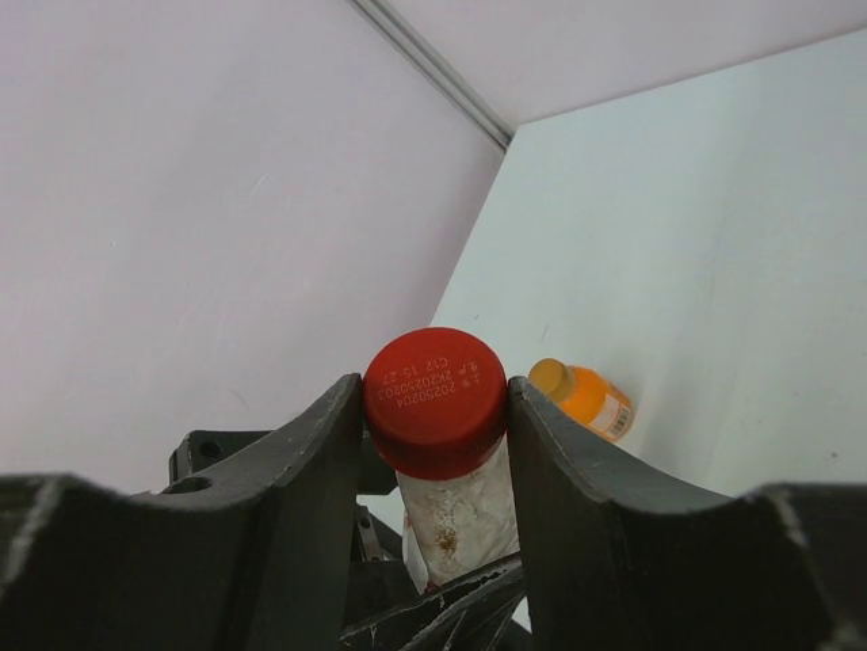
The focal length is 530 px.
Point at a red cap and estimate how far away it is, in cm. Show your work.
Location: (435, 385)
Opposite edges: (434, 328), (434, 479)
Span in the image = 479 - 328 = 151 px
Real span: about 4.0 cm
Depth = focal length * real span / span in the image = 530 * 4.0 / 151 = 14.0 cm
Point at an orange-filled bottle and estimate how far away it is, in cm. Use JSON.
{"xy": [594, 403], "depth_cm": 49.9}
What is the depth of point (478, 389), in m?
0.14
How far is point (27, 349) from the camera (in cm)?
60.9
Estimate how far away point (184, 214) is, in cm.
68.7
